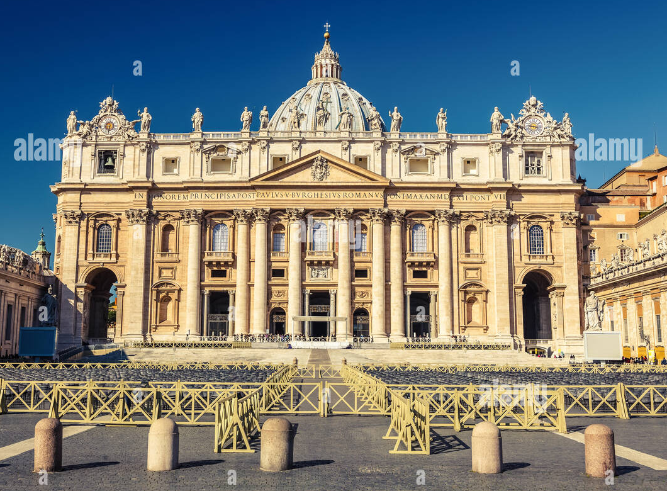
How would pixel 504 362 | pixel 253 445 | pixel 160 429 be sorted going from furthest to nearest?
1. pixel 504 362
2. pixel 253 445
3. pixel 160 429

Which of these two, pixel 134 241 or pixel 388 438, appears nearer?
pixel 388 438

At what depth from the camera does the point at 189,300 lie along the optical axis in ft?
212

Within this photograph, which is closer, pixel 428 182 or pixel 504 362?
pixel 504 362

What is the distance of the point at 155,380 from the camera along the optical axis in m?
22.8

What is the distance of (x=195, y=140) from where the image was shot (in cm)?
6740

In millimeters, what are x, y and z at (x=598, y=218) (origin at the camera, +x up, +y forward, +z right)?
(2820, 71172, 27982)

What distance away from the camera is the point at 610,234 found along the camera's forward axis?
70.7 m

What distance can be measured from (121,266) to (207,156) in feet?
46.0

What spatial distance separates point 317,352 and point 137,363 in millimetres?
14740

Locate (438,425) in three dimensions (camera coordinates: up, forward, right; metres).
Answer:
(-4.85, 17.99, 2.83)

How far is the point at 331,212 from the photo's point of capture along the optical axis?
65975 millimetres

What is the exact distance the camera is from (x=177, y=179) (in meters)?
67.5

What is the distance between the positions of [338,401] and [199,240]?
155 feet

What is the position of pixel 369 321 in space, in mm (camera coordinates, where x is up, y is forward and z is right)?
(-7408, 65250, 3528)

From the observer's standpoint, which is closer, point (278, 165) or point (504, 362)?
point (504, 362)

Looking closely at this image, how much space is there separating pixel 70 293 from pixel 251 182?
67.9 ft

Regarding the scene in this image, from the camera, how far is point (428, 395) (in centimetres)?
1778

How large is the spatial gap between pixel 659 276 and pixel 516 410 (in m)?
33.3

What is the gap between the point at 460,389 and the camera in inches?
799

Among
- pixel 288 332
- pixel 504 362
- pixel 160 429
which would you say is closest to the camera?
pixel 160 429

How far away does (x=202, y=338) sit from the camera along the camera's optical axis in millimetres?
61010

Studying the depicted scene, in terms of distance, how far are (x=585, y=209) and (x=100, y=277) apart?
52.1 meters
